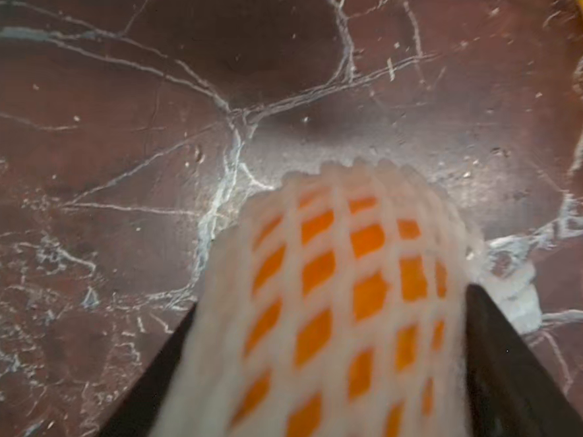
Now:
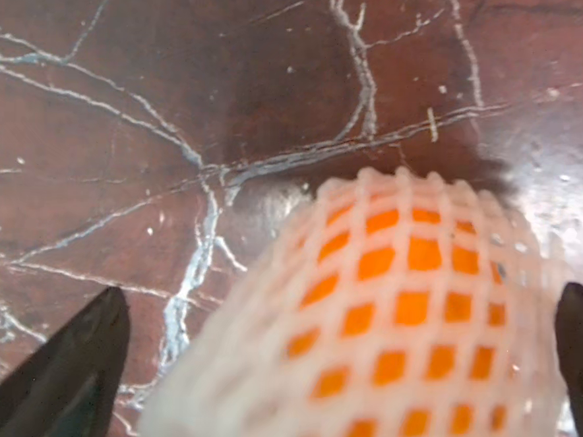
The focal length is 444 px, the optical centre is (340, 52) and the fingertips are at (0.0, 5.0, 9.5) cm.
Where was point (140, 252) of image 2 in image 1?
[179, 182]
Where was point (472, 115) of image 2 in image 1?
[415, 61]
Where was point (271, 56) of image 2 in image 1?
[281, 27]
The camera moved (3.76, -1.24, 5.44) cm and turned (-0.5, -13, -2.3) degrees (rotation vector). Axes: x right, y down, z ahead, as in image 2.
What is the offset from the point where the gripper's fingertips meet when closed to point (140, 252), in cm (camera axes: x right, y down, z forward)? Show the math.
Match in image 1: (179, 182)
Lens distortion: small
Without the rotation = (179, 182) rotated by (0.5, 13, 2.3) degrees = (282, 167)
Parallax in x = 282 - 140 = 142 px
Pixels from centre = 282 - 340 = -58 px
Depth = (focal length * move right - pixels from centre * move ahead) / parallax = (444 * 3.76 - (-58) * 5.44) / 142 = (1669.44 - (-315.52)) / 142 = 1984.96 / 142 = 14.0 cm
Right of the camera: about -6.3 cm
Down from the camera: about 5.9 cm
From the fingertips = (right, down, depth) - fingertips = (-6.3, 5.9, 14.0) - (0.0, 5.0, 9.5) = (-6.3, 0.9, 4.5) cm
Between the fingers? no
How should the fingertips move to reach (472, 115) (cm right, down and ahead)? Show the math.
Match in image 1: (415, 61)
Lens distortion: small
Without the rotation = (415, 61) rotated by (0.5, 13, 2.3) degrees = (524, 63)
Parallax in x = 524 - 472 = 52 px
Pixels from centre = 524 - 340 = 184 px
Depth = (focal length * move right - pixels from centre * move ahead) / parallax = (444 * 3.76 - 184 * 5.44) / 52 = (1669.44 - 1000.96) / 52 = 668.48 / 52 = 12.9 cm
Right of the camera = (x - centre x) * depth / focal length = (472 - 340) * 12.9 / 444 = 3.8 cm
Down from the camera = (y - centre y) * depth / focal length = (115 - 52) * 12.9 / 444 = 1.8 cm
From the fingertips = (right, down, depth) - fingertips = (3.8, 1.8, 12.9) - (0.0, 5.0, 9.5) = (3.8, -3.2, 3.4) cm
Between the fingers? no
